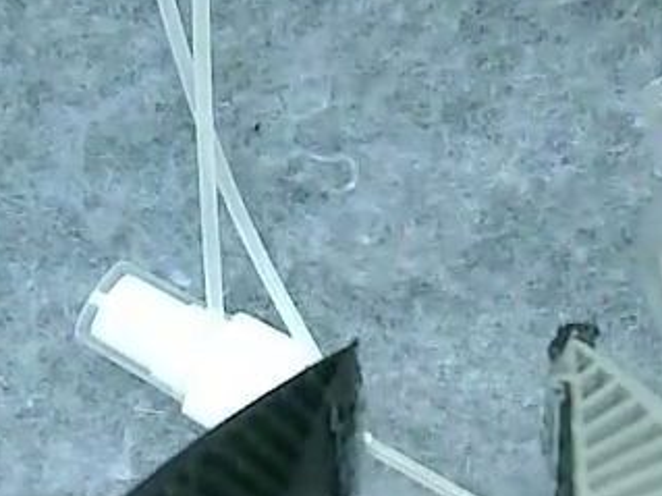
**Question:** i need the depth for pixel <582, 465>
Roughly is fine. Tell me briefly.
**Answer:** About 10 cm from the camera.

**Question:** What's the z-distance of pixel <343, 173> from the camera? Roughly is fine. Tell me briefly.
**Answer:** 17 cm, roughly.

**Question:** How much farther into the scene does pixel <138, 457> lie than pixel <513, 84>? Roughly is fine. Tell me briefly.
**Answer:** About 4 cm further away.

